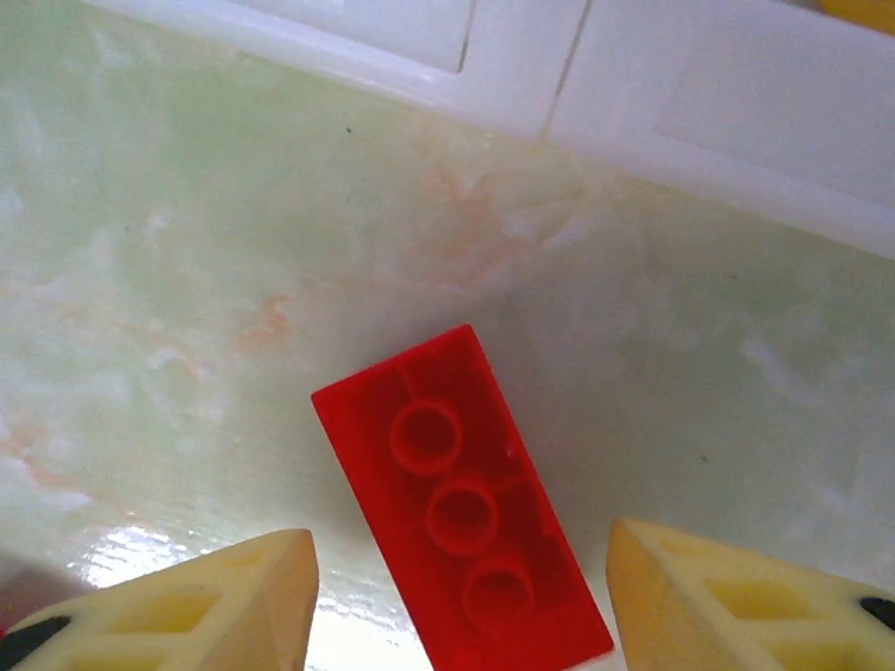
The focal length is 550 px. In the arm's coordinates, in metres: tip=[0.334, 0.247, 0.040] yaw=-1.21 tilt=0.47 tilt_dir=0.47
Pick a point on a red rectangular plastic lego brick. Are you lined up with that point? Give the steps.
Red rectangular plastic lego brick: pixel (455, 512)
Going straight down, the gripper lands at: (463, 537)
Gap right in the picture ≈ -0.002 m
Gap up in the picture ≈ 0.004 m
Picture right, in the arm's axes = (cos(yaw), sin(yaw)) = (cos(-1.21), sin(-1.21)) = (0.353, -0.936)
Picture up, in the arm's axes = (-sin(yaw), cos(yaw)) = (0.936, 0.353)
Move = gap right × picture right + gap up × picture up = -0.002 × (0.353, -0.936) + 0.004 × (0.936, 0.353) = (0.003, 0.003) m
Target = tip + move = (0.334, 0.247) + (0.003, 0.003) = (0.337, 0.250) m
Distance to move = √(0.003² + 0.003²) = 0.004 m
Lined up (within 0.02 m)? 0.004 < 0.02, so yes
